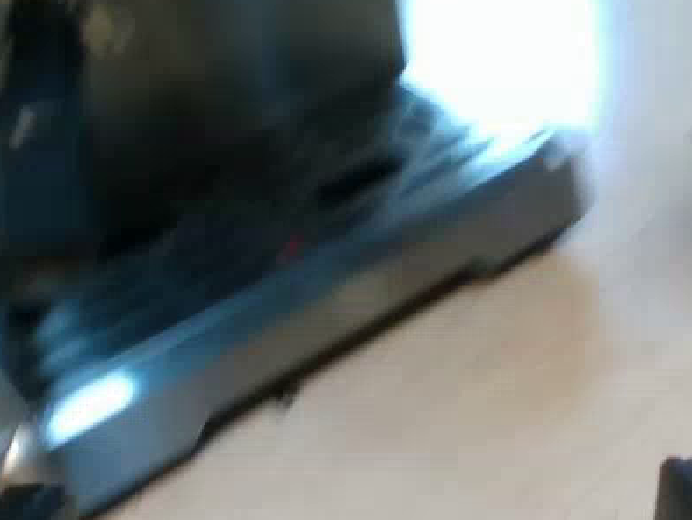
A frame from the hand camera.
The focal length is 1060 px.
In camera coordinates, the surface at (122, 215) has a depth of 19 inches.
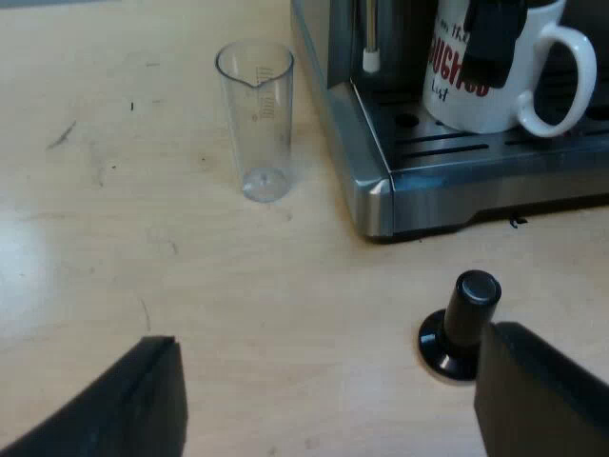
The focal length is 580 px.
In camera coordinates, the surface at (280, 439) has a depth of 13 inches.
